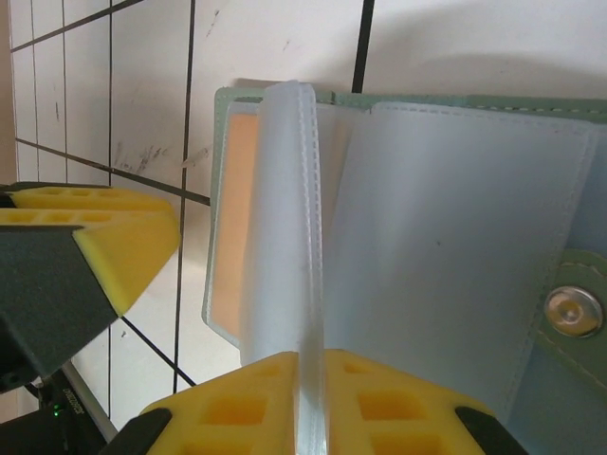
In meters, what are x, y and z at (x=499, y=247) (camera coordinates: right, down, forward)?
(0.044, 0.004, 0.083)

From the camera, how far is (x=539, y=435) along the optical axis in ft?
0.27

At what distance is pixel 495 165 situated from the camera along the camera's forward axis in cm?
8.2

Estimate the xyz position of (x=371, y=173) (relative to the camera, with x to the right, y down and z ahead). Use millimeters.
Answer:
(19, -16, 103)

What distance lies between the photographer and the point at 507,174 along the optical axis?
8.1 cm

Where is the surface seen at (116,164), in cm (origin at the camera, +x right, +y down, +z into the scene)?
(-12.4, -4.5, 24.7)

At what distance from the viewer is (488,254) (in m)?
0.09

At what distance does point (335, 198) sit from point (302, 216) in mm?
16

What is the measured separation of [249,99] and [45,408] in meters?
0.37

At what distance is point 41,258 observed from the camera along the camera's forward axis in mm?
120

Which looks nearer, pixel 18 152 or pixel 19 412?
pixel 18 152

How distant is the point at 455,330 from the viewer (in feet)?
0.30

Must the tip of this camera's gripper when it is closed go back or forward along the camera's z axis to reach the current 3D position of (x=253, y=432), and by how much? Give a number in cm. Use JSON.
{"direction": "back", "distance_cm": 3.6}

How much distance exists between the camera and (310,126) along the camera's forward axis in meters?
0.10

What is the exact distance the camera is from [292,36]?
131 mm

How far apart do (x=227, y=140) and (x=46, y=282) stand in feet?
0.26

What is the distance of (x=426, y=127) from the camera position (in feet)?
0.30

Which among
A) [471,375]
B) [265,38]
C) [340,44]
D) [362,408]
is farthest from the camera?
[265,38]

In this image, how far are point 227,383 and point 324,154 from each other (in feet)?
0.23

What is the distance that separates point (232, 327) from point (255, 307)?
0.156 ft

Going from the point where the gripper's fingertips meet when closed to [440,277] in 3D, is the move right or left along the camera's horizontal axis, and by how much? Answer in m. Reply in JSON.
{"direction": "right", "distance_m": 0.032}

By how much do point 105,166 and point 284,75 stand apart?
0.18 metres

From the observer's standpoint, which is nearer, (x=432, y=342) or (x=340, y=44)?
(x=432, y=342)

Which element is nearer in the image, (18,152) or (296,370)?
(296,370)

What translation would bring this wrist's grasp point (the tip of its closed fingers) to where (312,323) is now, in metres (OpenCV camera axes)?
(0.000, -0.010, 0.005)

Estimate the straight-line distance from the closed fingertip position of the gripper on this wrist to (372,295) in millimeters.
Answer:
27

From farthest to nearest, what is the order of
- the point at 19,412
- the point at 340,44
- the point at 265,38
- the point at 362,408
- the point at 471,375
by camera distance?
the point at 19,412, the point at 265,38, the point at 340,44, the point at 471,375, the point at 362,408
